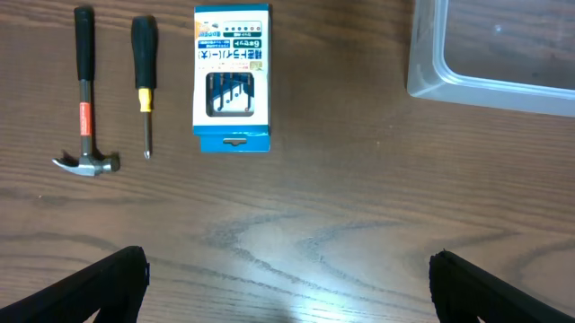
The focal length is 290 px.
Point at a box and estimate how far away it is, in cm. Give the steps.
Position in the image: (232, 26)
Endpoints: (194, 77), (269, 78)
Apparent span = sqrt((269 - 194)**2 + (78 - 77)**2) = 75 px
True span ~ 7.5 cm
Depth = focal length * true span / apparent span = 290 * 7.5 / 75 = 29.0 cm
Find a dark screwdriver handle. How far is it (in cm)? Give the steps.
Position in the image: (145, 26)
Endpoints: (134, 52), (156, 52)
Apparent span = 156 - 134 = 22 px
True span ~ 2.2 cm
Depth = focal length * true span / apparent span = 290 * 2.2 / 22 = 29.0 cm
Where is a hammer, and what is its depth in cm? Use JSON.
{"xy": [91, 166], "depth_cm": 30.7}
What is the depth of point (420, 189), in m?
0.30
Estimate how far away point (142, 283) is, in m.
0.10
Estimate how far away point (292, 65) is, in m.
0.31
